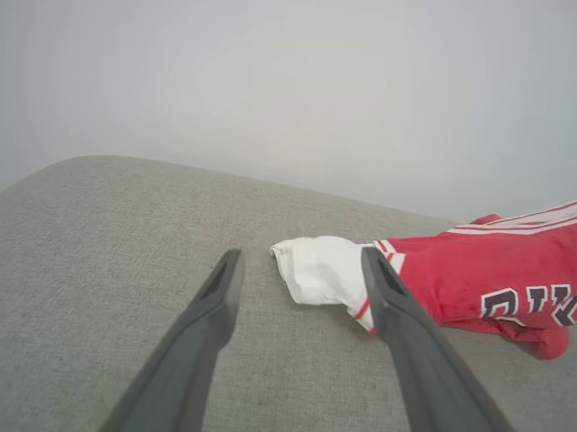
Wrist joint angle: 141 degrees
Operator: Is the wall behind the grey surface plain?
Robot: Yes, it's plain.
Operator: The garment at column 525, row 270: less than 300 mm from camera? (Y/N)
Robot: Y
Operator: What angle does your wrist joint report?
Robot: 141 degrees
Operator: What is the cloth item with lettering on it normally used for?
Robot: It is normally worn as clothing.
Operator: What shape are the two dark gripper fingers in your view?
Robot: Long and tapered
